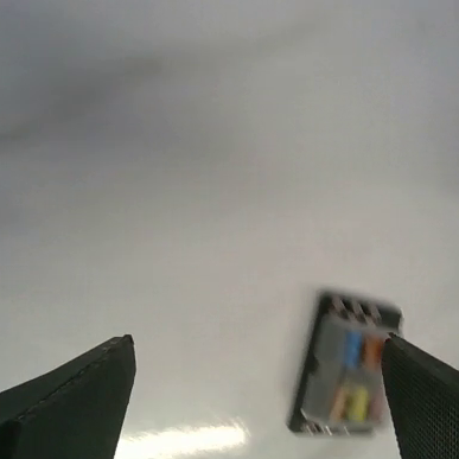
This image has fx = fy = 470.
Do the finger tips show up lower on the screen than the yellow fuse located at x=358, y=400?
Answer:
No.
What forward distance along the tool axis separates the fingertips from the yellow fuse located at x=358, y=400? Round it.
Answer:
5 centimetres forward.
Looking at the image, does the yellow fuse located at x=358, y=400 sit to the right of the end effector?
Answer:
yes
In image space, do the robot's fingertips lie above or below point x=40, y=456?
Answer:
Above.
